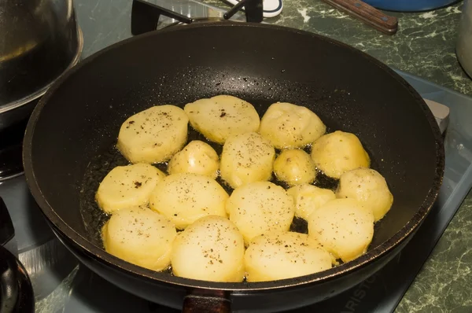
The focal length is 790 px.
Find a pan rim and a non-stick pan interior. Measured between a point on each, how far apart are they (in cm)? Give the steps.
Pan rim: at (227, 285), depth ≈ 44.6 cm
Non-stick pan interior: at (242, 77), depth ≈ 69.2 cm
Offset in the image plane ≈ 14.2 cm
Depth offset = 69.2 − 44.6 = 24.6 cm
Total distance = √(offset in the image plane² + depth offset²) = √(14.2² + 24.6²) = 28.4 cm
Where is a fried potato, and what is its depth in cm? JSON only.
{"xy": [284, 256], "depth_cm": 51.0}
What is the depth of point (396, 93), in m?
0.609
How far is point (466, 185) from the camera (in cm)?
62.2
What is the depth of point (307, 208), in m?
0.574
